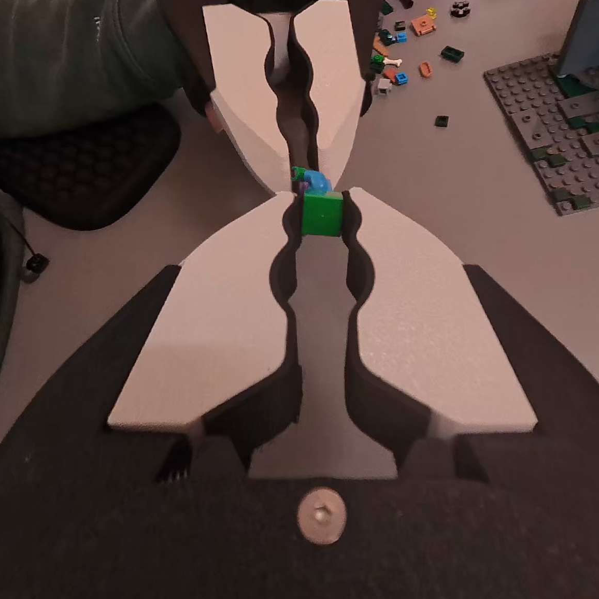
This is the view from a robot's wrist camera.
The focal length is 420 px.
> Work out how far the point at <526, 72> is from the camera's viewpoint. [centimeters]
26.8 centimeters
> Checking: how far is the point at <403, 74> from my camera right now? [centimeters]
29.2 centimeters
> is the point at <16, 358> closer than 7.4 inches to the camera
No
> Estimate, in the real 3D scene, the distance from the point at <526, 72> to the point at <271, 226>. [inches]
10.9 inches
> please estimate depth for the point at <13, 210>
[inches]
13.2 inches
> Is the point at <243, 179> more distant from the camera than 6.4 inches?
Yes
